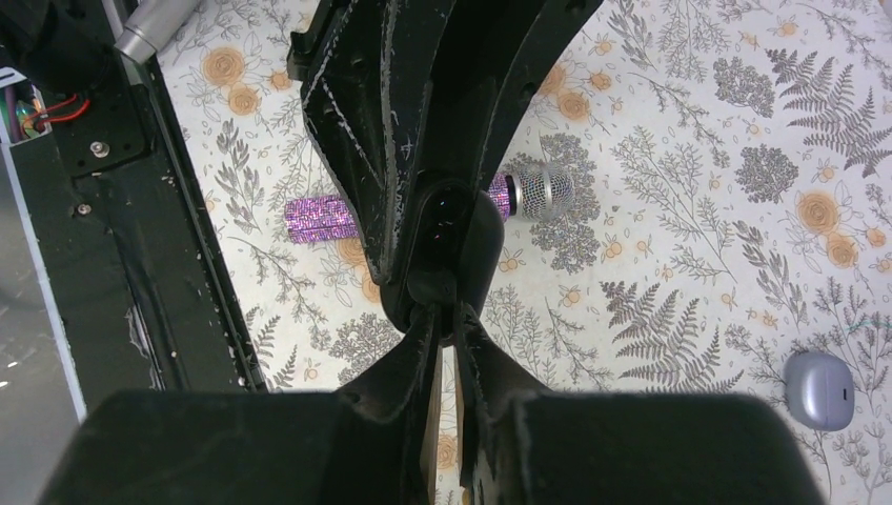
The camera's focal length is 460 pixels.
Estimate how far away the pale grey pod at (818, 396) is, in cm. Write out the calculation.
Physical span ≈ 6.5 cm
Edges: (818, 350), (818, 430)
Apparent span = 430 − 350 = 80 px
Depth = focal length × physical span / apparent span = 460 × 6.5 / 80 = 37.4 cm
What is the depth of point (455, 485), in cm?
36.8
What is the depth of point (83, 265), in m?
0.381
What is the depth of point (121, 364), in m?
0.368
